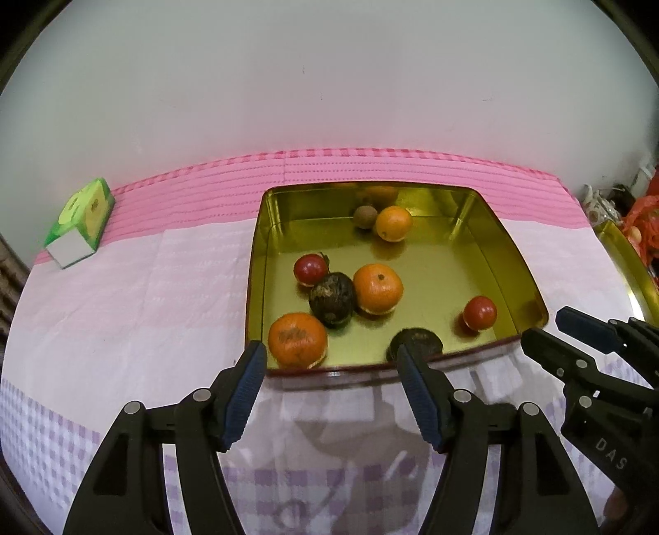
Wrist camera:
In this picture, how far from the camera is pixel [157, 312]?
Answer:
20.5 cm
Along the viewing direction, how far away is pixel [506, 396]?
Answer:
16.1 cm
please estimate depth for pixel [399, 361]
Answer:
11.0 cm
